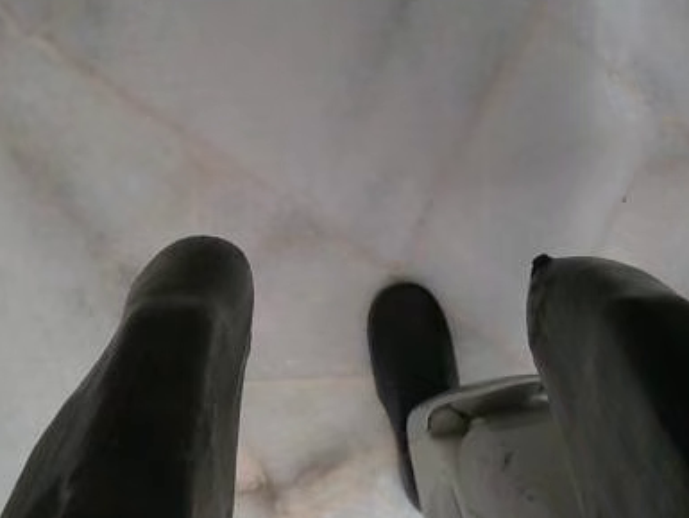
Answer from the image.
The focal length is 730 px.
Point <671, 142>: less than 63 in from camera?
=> yes
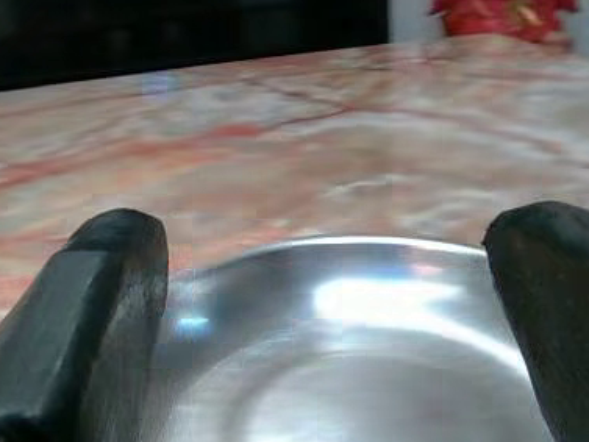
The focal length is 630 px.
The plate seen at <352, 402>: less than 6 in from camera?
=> no
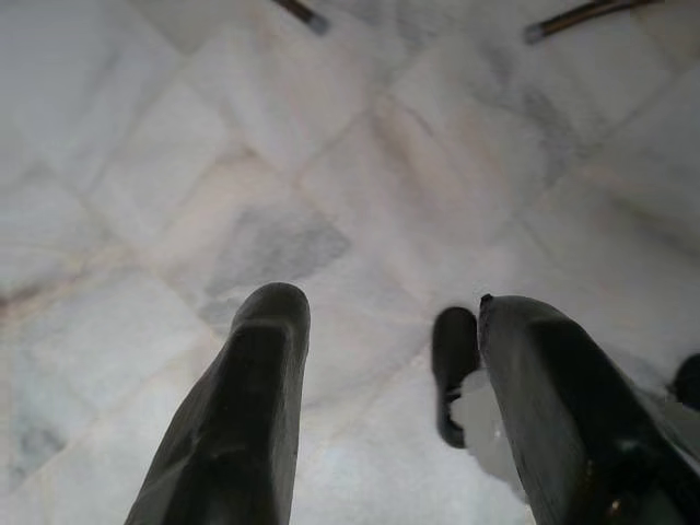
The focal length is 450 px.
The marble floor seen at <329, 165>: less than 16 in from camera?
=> no
